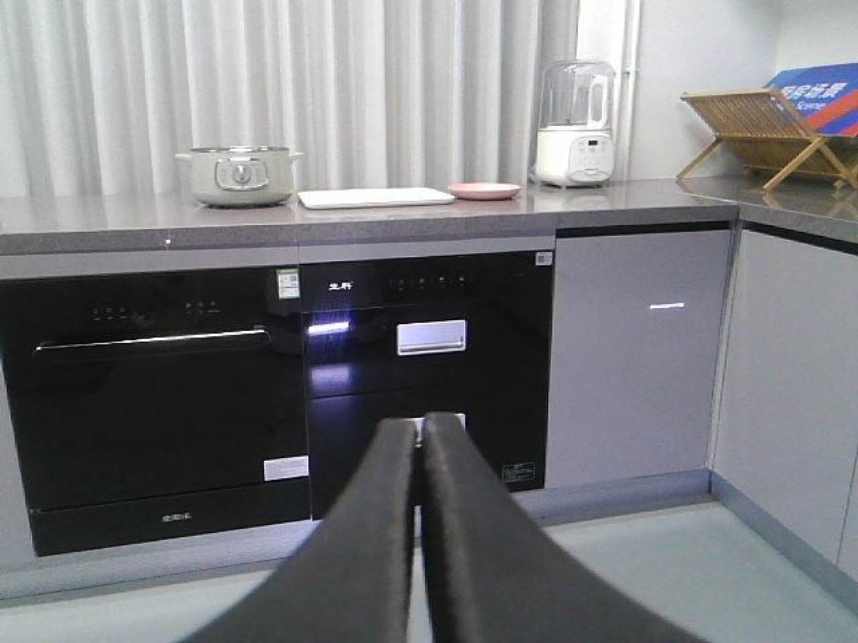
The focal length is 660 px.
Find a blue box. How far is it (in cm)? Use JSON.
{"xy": [821, 98], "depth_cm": 190.1}
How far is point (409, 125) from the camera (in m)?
2.01
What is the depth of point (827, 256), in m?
1.36
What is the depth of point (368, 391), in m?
1.52
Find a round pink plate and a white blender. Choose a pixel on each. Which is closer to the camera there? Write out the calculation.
Round pink plate: pixel (483, 189), depth ≈ 180.6 cm
White blender: pixel (575, 123), depth ≈ 199.4 cm
Depths: 180.6 < 199.4
Answer: round pink plate
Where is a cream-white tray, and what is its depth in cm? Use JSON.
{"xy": [376, 197], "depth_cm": 172.5}
